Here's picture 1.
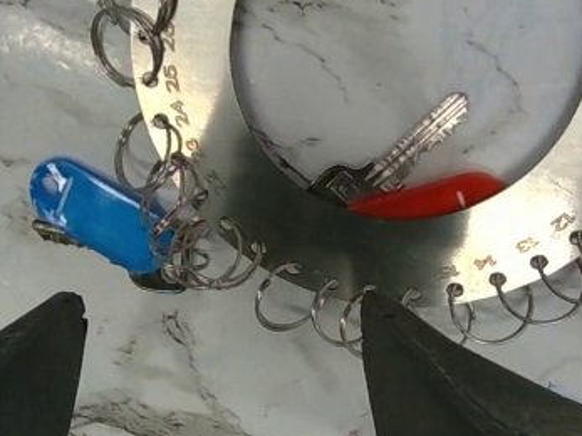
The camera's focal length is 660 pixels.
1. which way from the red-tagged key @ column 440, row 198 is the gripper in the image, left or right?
Left.
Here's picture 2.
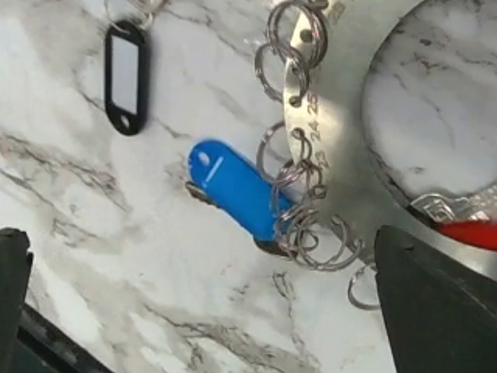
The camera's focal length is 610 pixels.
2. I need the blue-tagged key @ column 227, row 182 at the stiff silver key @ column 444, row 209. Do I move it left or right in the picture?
Right.
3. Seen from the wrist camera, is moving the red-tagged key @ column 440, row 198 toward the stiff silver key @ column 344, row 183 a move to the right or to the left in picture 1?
Left.
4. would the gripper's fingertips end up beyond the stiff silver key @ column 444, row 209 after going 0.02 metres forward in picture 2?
Nope.
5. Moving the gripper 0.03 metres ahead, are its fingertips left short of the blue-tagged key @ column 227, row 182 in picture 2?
Yep.
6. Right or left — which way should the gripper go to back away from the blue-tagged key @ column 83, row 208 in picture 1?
Right.
